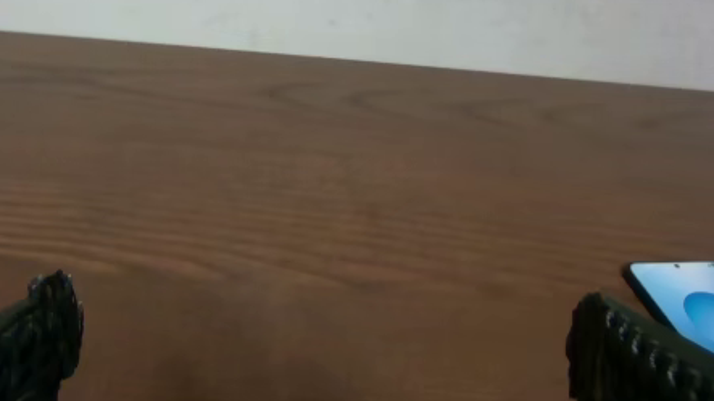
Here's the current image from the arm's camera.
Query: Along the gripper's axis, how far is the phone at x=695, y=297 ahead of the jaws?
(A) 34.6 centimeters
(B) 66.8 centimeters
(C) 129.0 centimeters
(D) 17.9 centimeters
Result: D
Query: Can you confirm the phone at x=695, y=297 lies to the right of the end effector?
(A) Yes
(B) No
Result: A
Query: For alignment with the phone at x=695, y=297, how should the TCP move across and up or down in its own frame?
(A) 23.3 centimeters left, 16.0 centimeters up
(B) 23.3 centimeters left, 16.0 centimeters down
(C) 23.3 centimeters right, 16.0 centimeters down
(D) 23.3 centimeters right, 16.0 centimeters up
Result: C
